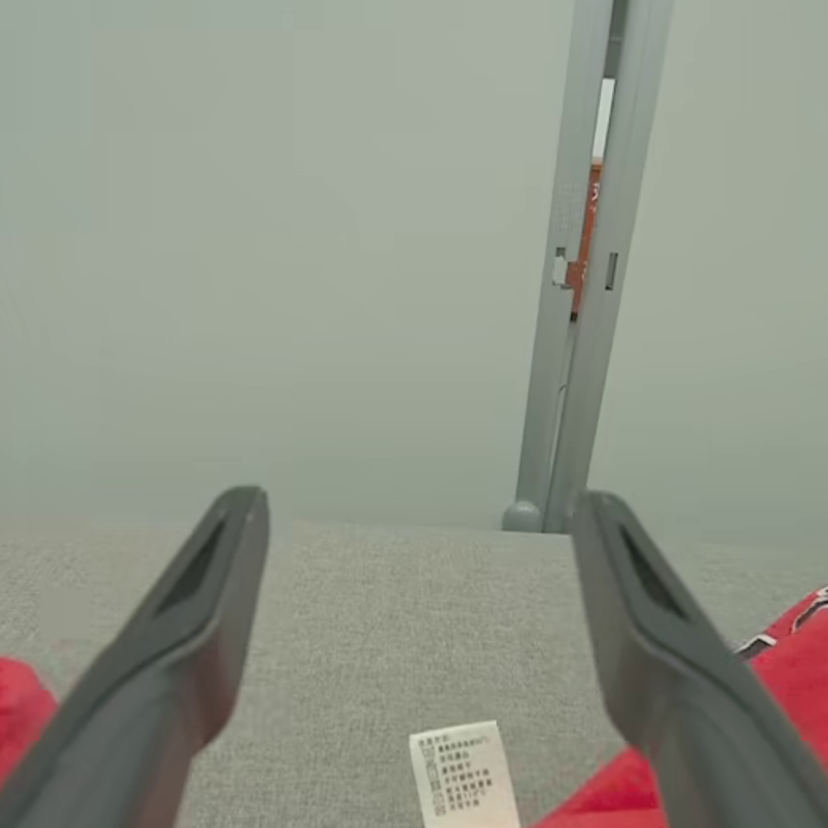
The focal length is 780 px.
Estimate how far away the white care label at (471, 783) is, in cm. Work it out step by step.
Real span ≈ 2.5 cm
Endpoints: (419, 794), (507, 776)
Apparent span = √((507 − 419)² + (794 − 776)²) = 90 px
Distance from the camera = focal length × real span / apparent span = 780 × 2.5 / 90 = 21.7 cm
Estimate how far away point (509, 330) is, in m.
0.748
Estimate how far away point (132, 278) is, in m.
0.723
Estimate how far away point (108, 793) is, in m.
0.065
